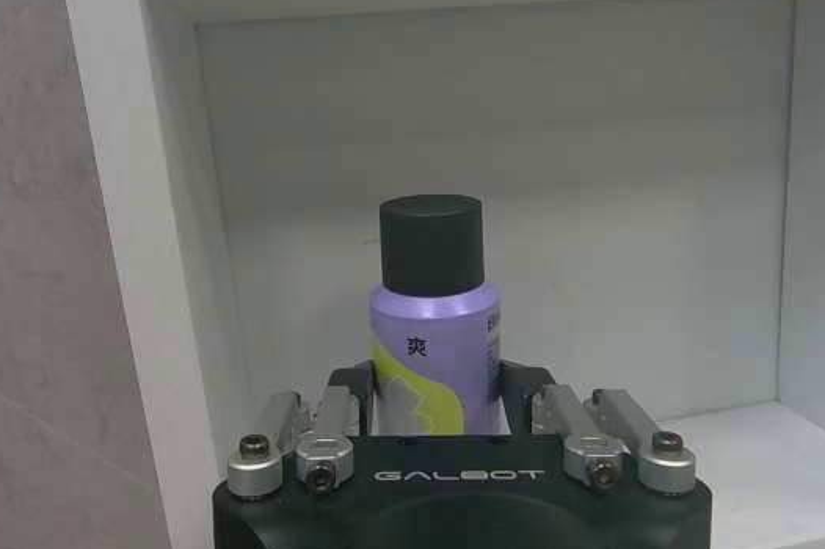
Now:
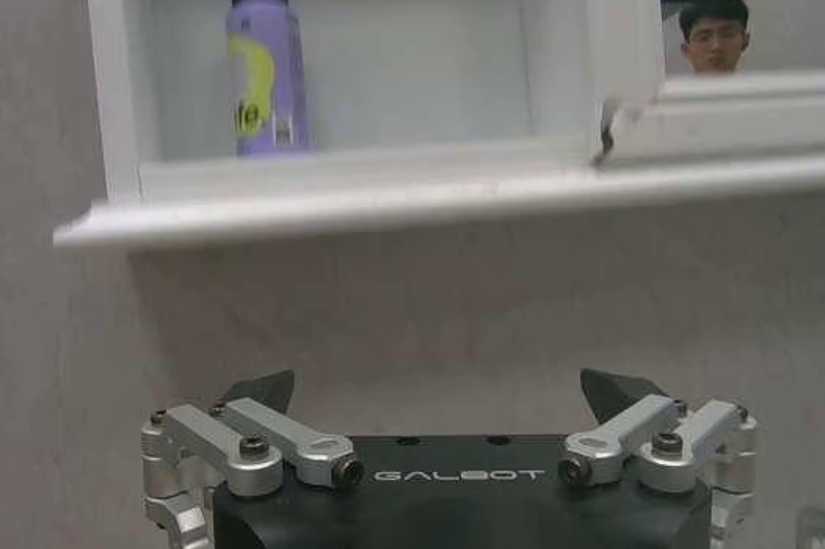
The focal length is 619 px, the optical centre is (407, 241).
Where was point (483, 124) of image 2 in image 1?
[710, 366]
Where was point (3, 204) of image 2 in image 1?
[30, 539]
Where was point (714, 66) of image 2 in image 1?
out of view
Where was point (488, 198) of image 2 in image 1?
out of view
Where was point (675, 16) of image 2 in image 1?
out of view
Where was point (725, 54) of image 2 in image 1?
out of view
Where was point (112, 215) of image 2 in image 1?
out of view
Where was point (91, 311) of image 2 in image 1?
out of view
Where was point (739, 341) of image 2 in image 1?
out of view
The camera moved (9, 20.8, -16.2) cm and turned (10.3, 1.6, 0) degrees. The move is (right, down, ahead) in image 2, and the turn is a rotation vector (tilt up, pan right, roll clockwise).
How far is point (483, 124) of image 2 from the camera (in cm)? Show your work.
Same point in image 1: (710, 366)
Lens distortion: small
Corrected for the turn = (710, 366) rotated by (-10.3, -1.6, 0) degrees = (705, 485)
Shift in y = 485 − 124 = 361 px
Pixels from centre = 485 − 241 = 244 px
Depth = (focal length × move down − pixels from centre × move ahead) / shift = (619 × 20.8 − 244 × (-16.2)) / 361 = (12875.2 − (-3952.8)) / 361 = 16828 / 361 = 46.6 cm
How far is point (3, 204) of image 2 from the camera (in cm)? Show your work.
Same point in image 1: (30, 539)
Lens distortion: small
Corrected for the turn = (30, 539) rotated by (-10.3, -1.6, 0) degrees = (-40, 699)
Shift in y = 699 − 204 = 495 px
Pixels from centre = 699 − 241 = 458 px
Depth = (focal length × move down − pixels from centre × move ahead) / shift = (619 × 20.8 − 458 × (-16.2)) / 495 = (12875.2 − (-7419.6)) / 495 = 20294.8 / 495 = 41.0 cm
